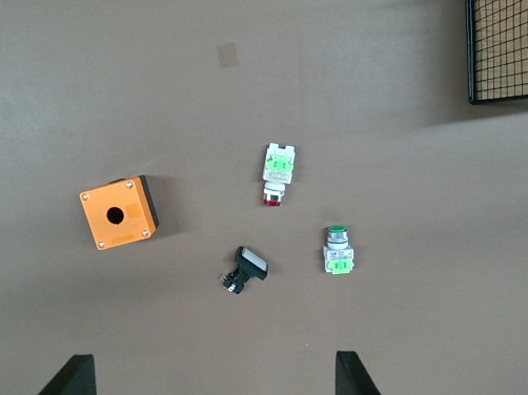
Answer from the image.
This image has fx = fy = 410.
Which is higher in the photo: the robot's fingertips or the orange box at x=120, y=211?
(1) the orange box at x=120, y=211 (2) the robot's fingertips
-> (1)
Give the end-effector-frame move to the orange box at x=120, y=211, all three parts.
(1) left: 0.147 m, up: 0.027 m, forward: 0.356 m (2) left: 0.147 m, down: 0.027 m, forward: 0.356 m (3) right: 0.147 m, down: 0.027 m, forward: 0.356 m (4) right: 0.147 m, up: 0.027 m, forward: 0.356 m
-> (1)
